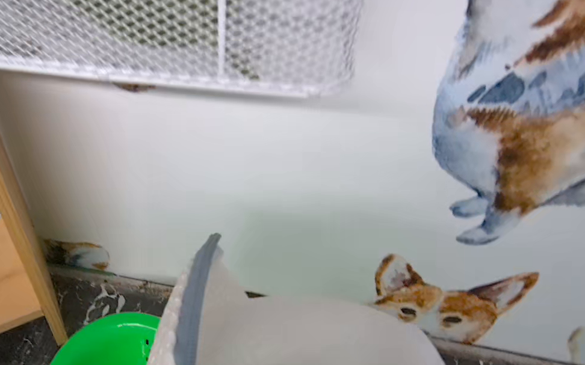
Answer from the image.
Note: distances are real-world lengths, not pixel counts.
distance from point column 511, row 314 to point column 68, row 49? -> approx. 0.527 metres
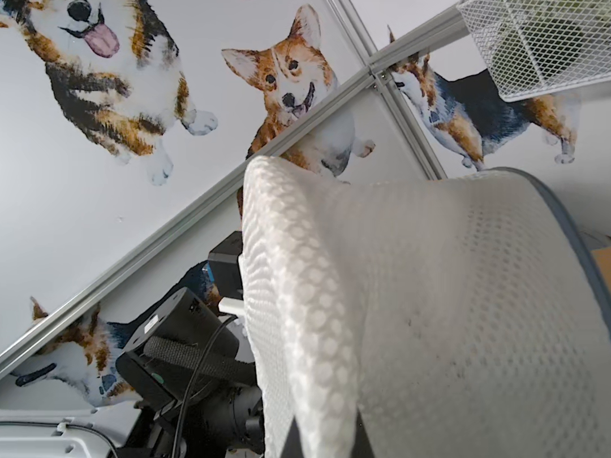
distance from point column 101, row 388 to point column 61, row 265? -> approx. 0.214 metres
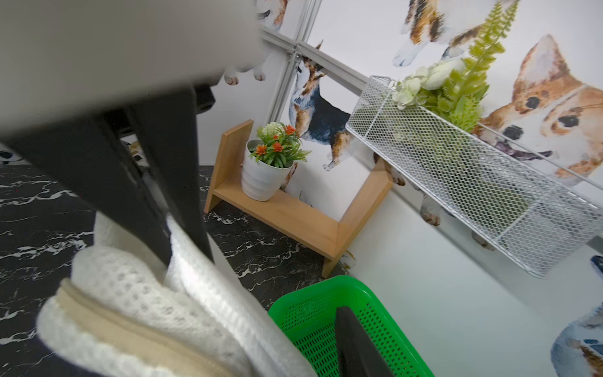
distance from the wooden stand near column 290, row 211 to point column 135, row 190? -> approx. 0.538 metres
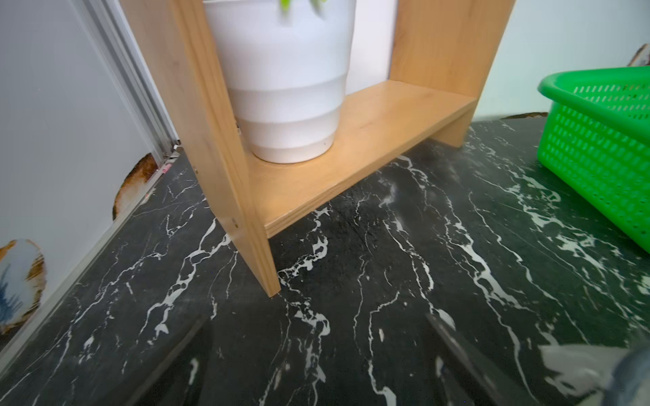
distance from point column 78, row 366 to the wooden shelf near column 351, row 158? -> approx. 0.271 metres
